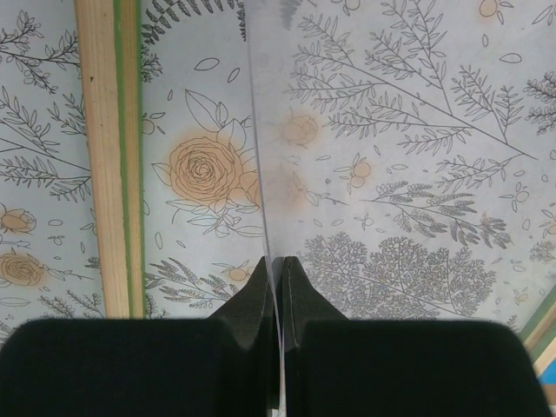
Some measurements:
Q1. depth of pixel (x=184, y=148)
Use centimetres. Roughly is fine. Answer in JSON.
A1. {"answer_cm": 20}

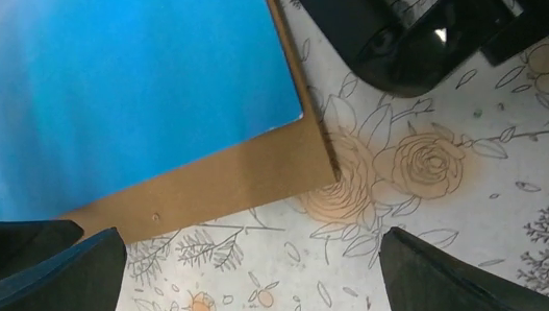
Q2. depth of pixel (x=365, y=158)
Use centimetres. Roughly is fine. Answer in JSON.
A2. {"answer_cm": 19}

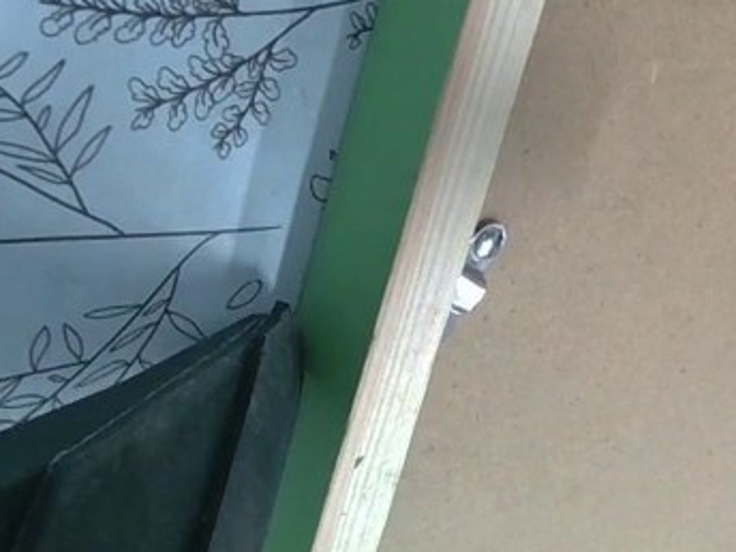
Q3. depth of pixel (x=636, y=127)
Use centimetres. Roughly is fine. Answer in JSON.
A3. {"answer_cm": 18}

